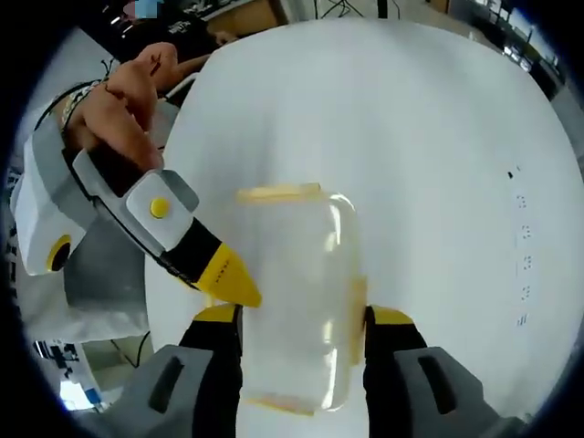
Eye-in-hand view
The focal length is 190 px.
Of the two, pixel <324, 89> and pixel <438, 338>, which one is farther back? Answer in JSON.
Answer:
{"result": "pixel <324, 89>"}
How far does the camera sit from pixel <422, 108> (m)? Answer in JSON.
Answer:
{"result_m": 0.191}
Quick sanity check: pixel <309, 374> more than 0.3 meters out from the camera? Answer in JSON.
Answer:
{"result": false}
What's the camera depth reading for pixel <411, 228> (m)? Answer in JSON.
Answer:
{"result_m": 0.173}
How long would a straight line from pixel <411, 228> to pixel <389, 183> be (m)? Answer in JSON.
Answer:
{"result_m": 0.052}
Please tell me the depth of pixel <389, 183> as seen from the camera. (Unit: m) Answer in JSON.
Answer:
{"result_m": 0.187}
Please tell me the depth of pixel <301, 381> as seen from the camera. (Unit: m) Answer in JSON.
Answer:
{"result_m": 0.167}
